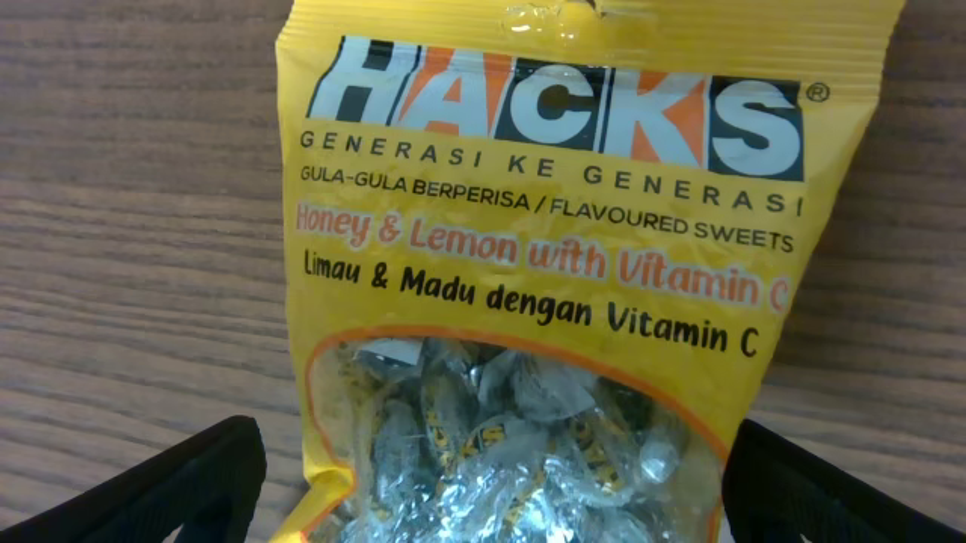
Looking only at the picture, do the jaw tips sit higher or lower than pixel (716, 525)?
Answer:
Higher
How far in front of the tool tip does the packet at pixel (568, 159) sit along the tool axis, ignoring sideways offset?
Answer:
About 13 millimetres
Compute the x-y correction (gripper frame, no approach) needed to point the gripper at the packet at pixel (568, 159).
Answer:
Right by 15 millimetres, then up by 53 millimetres
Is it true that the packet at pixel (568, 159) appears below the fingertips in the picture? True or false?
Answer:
False
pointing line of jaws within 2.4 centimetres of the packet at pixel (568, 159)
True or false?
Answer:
False
